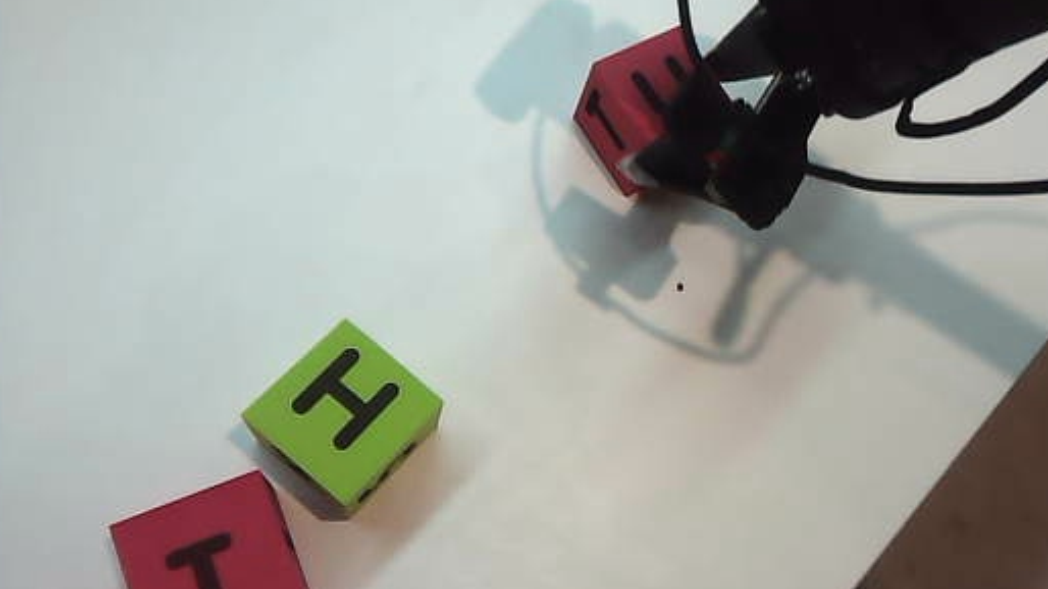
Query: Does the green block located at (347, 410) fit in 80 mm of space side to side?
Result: yes
